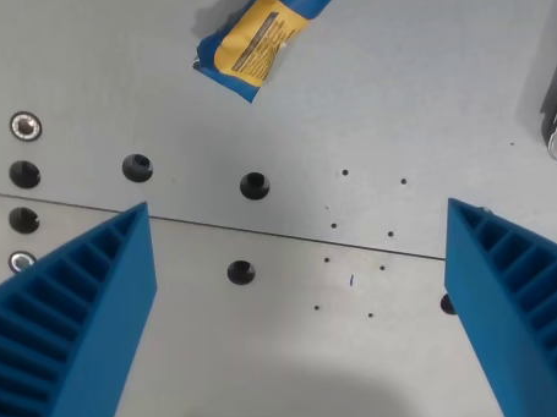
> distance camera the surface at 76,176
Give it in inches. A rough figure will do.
18 inches.
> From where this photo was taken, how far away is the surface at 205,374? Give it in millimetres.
512 millimetres.
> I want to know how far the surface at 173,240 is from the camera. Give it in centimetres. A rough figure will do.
47 centimetres.
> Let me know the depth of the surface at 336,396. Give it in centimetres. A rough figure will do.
52 centimetres.
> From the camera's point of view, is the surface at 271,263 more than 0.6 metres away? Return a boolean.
False
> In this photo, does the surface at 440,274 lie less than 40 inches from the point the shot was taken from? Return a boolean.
True
